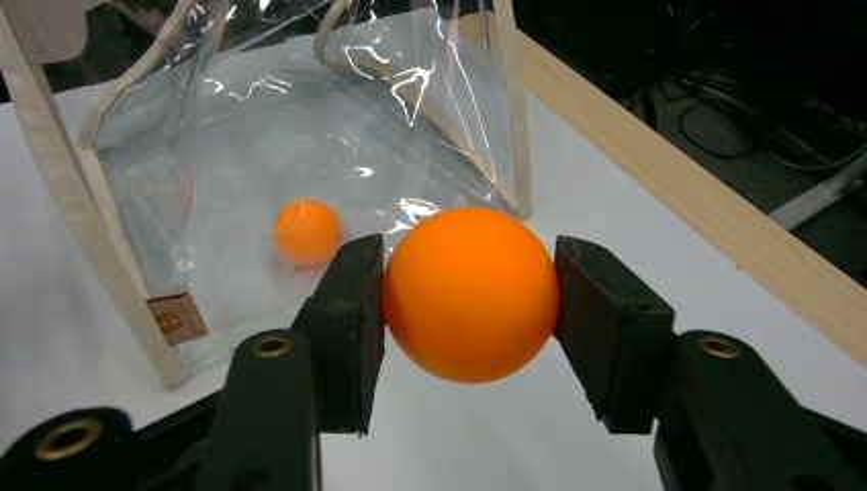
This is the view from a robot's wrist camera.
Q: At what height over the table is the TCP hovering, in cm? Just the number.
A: 14.9
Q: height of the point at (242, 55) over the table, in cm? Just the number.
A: 1.8
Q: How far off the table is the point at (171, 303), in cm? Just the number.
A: 5.4
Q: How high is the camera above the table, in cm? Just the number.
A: 24.2
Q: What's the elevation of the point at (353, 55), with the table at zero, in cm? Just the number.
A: 1.6
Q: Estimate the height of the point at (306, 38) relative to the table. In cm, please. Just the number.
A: 2.8
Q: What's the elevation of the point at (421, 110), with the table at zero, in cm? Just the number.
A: 0.0
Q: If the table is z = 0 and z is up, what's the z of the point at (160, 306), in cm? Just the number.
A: 5.3
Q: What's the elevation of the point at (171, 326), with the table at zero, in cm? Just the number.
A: 3.9
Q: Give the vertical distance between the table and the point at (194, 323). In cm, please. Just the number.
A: 3.7
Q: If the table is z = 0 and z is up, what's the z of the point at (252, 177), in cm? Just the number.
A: 0.0
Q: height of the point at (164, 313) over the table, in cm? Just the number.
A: 4.8
